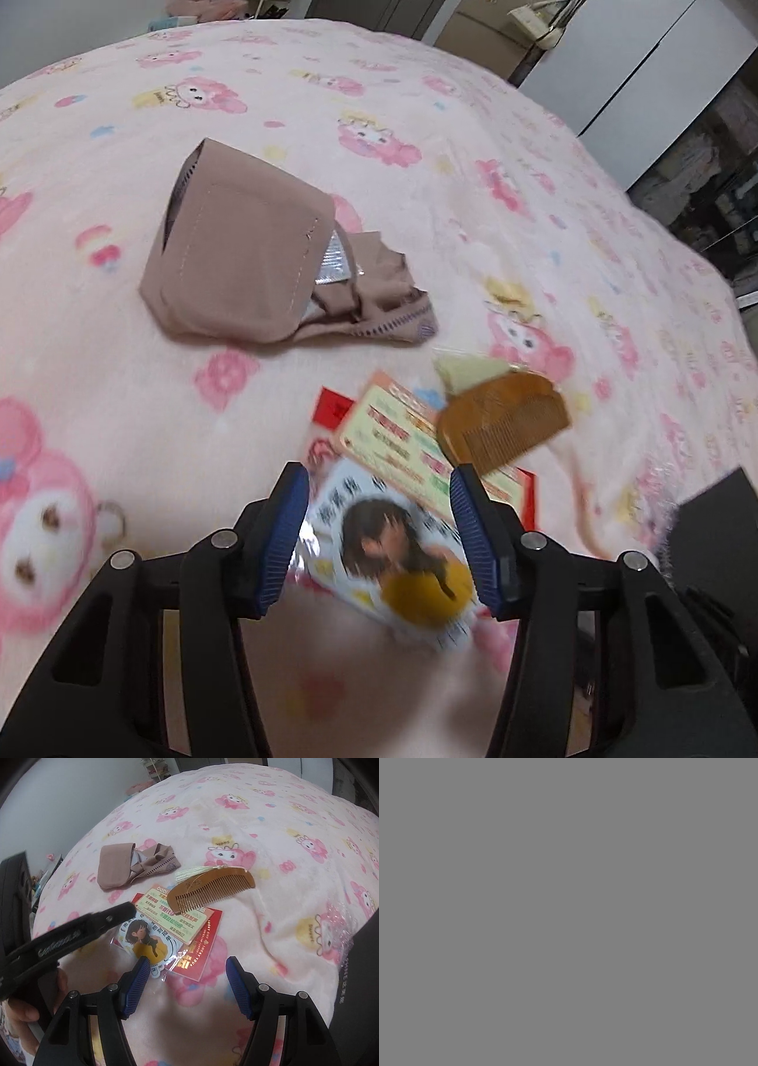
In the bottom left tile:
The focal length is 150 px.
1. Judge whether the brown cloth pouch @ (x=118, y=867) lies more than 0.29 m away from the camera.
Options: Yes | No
No
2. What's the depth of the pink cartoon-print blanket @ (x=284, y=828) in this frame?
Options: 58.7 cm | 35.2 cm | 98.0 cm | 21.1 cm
21.1 cm
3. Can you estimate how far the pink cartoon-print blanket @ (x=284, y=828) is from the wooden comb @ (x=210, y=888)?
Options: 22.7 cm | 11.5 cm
22.7 cm
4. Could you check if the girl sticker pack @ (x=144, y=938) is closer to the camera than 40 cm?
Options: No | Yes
Yes
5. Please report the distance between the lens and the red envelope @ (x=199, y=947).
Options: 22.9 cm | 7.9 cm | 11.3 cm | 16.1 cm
16.1 cm
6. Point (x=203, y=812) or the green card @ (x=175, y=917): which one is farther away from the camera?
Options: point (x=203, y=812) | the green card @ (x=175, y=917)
point (x=203, y=812)
